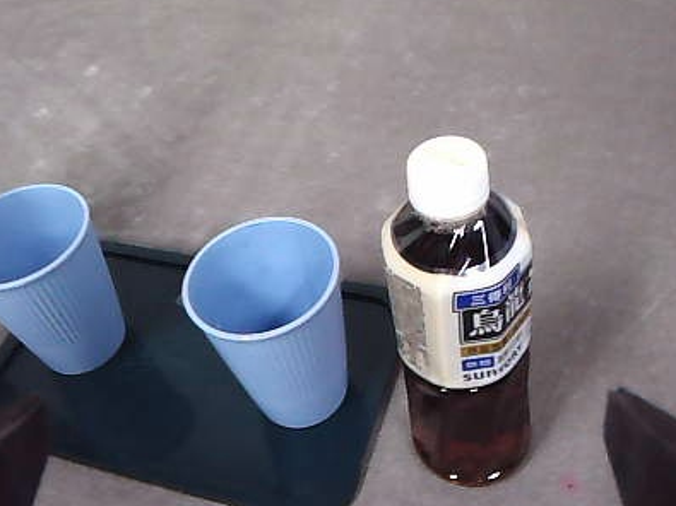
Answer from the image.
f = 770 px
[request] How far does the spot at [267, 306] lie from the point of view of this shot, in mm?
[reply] Depth: 460 millimetres.
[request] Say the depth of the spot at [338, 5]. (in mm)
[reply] I'd estimate 765 millimetres.
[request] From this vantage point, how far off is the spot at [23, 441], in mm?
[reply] About 113 millimetres.
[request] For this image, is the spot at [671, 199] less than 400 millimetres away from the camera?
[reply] No.
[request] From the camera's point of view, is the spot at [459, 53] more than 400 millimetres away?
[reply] Yes.
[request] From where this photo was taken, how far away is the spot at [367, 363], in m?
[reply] Maybe 0.476 metres.
